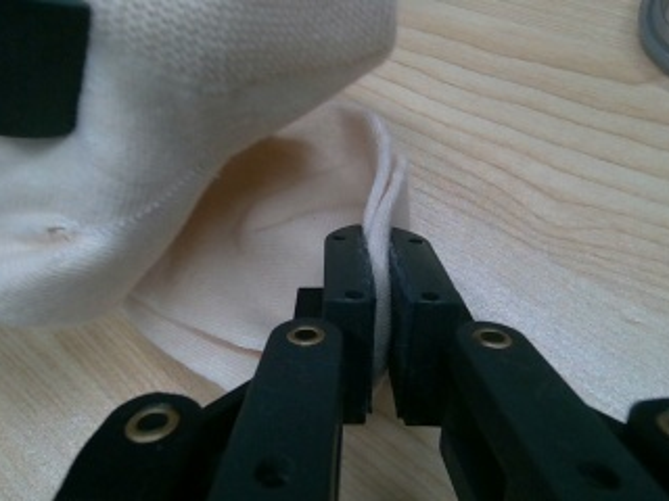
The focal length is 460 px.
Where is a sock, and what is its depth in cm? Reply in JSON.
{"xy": [312, 182], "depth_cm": 11.4}
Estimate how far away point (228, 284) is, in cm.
10.4
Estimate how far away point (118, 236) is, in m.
0.080
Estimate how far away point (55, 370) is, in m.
0.116
